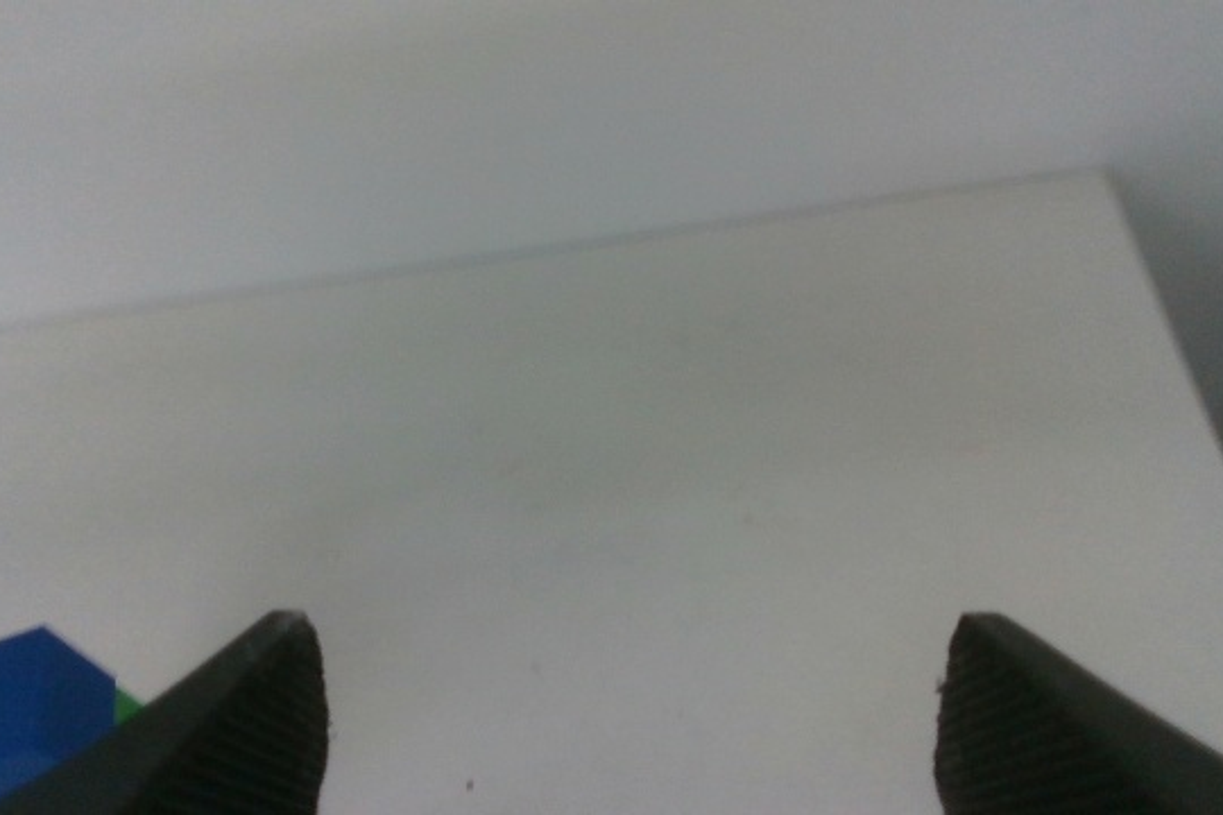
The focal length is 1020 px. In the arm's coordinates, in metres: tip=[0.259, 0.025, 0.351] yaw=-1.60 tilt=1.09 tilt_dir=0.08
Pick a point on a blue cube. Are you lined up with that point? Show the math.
Blue cube: pixel (3, 721)
Going straight down, the gripper lands: below the picture
Error right in the picture ≈ -0.265 m
Error up in the picture ≈ 0.109 m
Picture right, in the arm's axes = (cos(yaw), sin(yaw)) = (cos(-1.60), sin(-1.60)) = (-0.029, -1.000)
Picture up, in the arm's axes = (-sin(yaw), cos(yaw)) = (1.000, -0.029)
Move = error right × picture right + error up × picture up = -0.265 × (-0.029, -1.000) + 0.109 × (1.000, -0.029) = (0.117, 0.262) m
Target = tip + move = (0.259, 0.025) + (0.117, 0.262) = (0.376, 0.287) m
Distance to move = √(0.117² + 0.262²) = 0.287 m
Lined up (within 0.02 m)? 0.287 ≥ 0.02, so no
